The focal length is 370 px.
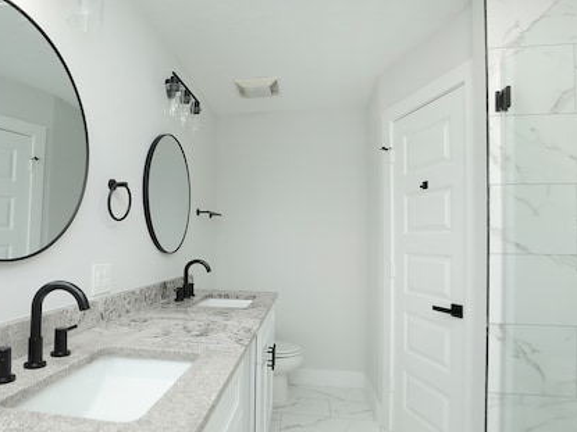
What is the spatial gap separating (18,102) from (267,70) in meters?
1.84

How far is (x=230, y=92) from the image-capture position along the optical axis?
2899 millimetres

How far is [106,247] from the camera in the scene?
4.62ft

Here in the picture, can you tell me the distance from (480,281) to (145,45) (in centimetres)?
199

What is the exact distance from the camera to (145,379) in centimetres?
98

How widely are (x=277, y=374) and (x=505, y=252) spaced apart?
67.2 inches

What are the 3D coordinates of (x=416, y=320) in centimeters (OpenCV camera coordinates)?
(73, 62, 231)

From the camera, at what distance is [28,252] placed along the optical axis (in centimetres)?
96

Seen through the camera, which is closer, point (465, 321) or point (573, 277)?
point (573, 277)

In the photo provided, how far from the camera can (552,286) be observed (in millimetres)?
1501

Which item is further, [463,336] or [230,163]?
[230,163]

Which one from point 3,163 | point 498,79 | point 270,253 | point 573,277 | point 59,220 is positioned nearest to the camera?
point 3,163

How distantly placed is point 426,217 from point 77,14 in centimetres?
195

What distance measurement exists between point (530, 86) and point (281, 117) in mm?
2054

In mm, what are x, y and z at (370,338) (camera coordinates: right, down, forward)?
(620, 984, 3058)

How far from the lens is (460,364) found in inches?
77.2

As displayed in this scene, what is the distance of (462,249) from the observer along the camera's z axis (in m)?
2.00

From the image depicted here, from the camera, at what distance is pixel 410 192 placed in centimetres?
240

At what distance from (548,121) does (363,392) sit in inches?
94.3

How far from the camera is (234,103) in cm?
314

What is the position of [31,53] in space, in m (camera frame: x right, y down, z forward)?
(-0.77, -0.49, 1.01)

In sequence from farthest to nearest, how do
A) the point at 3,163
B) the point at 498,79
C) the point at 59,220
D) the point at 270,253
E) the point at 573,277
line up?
the point at 270,253 → the point at 498,79 → the point at 573,277 → the point at 59,220 → the point at 3,163

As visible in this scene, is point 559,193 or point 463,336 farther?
point 463,336
